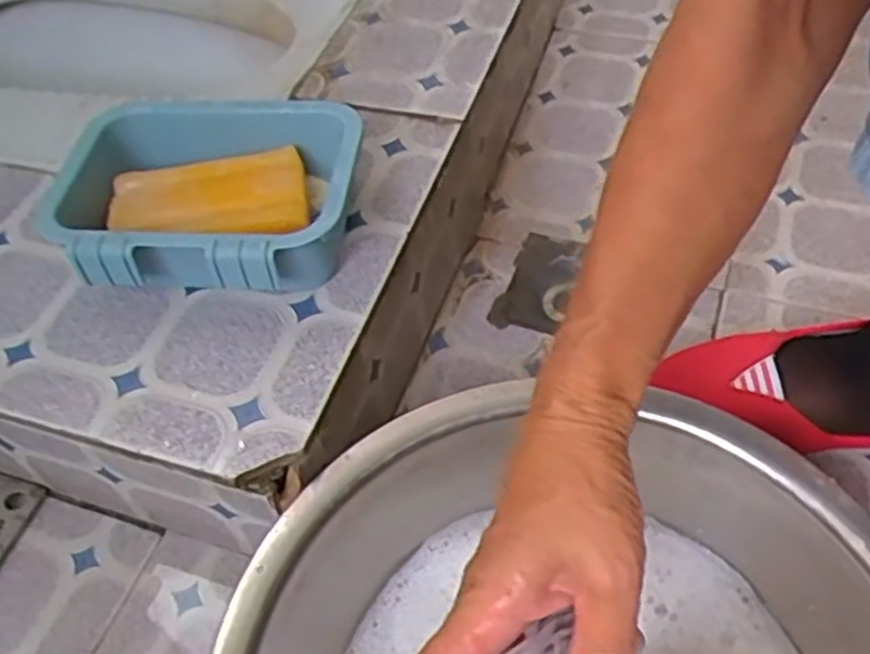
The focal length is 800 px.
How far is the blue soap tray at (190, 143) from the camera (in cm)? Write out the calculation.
Edges: (43, 198), (349, 198)
Actual size: about 18.8 cm
Apparent size = 349 - 43 = 306 px
Depth = focal length * actual size / apparent size = 800 * 18.8 / 306 = 49.2 cm
